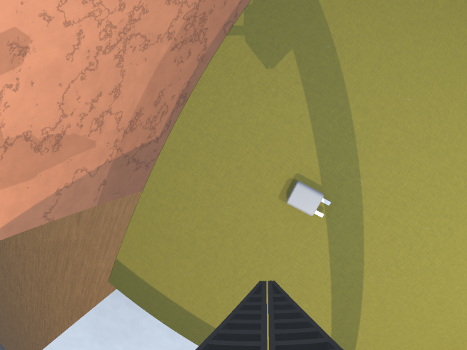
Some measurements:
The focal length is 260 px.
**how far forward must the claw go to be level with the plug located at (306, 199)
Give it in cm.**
24.4 centimetres

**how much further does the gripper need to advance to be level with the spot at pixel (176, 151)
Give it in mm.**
301 millimetres

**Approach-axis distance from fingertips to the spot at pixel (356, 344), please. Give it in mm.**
211 millimetres

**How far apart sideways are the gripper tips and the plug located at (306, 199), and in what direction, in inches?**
2.5 inches right

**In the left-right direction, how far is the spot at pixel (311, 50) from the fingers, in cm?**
7.5 centimetres right

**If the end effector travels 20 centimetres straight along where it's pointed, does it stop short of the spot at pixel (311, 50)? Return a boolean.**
true

